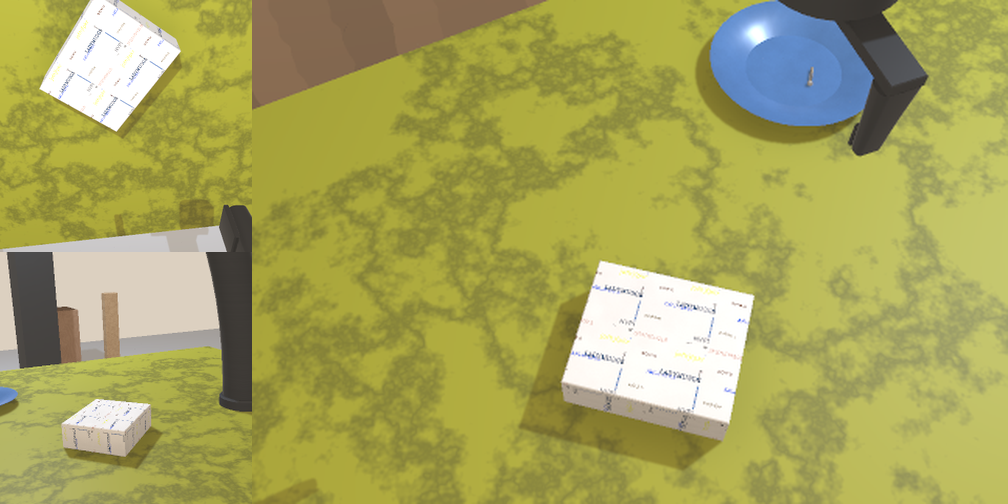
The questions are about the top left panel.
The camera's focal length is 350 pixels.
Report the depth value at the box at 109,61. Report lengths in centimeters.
37.9 centimeters from the camera.
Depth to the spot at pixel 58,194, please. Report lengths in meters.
Maybe 0.541 meters.
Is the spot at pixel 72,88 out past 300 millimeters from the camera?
Yes
